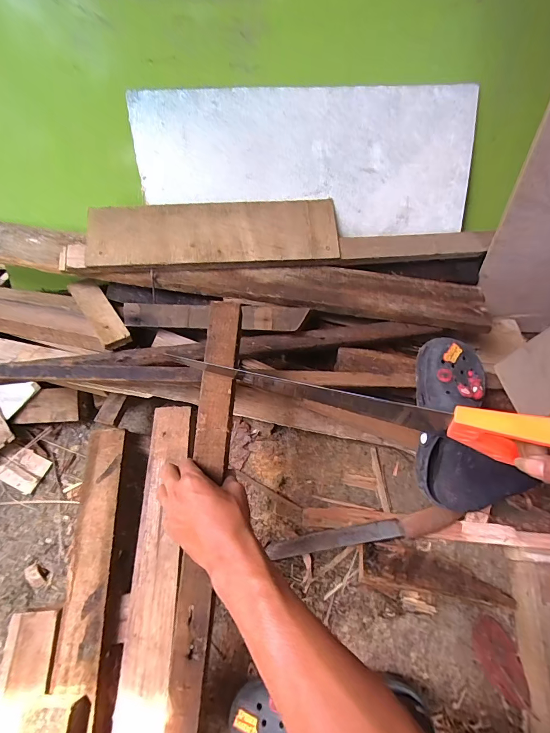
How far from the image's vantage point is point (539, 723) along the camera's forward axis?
46.0 cm

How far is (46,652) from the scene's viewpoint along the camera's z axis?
0.474m

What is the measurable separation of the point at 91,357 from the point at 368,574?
554mm

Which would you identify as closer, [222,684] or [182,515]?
[182,515]

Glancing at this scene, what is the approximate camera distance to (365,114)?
61.7 centimetres

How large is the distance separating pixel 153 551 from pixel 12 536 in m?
0.285

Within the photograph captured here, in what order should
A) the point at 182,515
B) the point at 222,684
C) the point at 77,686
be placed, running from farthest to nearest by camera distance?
the point at 222,684
the point at 77,686
the point at 182,515

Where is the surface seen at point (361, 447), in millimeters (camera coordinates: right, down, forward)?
(162, 152, 663)

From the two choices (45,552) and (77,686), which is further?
(45,552)

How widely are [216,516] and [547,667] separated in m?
0.498

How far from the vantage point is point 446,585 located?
0.541 m

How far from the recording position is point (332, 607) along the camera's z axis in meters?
0.562

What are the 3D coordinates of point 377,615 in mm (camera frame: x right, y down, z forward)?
(158, 385, 549)

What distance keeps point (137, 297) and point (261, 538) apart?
0.480m

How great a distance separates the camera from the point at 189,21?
56.2 centimetres

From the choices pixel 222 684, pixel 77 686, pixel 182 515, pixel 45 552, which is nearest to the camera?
pixel 182 515

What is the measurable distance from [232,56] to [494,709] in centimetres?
107.3

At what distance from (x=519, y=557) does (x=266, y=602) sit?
1.515 feet

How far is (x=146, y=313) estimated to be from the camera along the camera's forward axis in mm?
582

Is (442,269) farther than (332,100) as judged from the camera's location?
Yes

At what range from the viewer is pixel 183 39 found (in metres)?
0.582

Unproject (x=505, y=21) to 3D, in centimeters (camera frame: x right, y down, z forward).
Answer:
(42.1, -63.0, 64.7)

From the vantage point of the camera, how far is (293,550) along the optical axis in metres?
0.587
